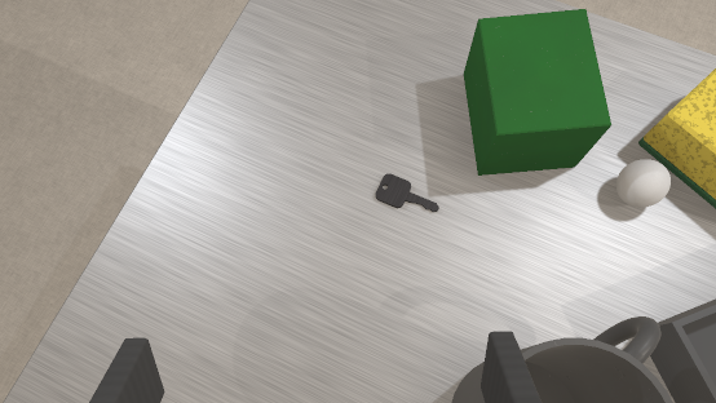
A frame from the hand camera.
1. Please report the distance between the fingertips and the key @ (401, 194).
about 24.6 centimetres
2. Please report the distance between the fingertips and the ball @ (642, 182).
about 28.5 centimetres
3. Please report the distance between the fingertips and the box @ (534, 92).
about 25.3 centimetres
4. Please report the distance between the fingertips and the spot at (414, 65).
about 31.7 centimetres
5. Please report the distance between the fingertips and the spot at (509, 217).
about 26.0 centimetres
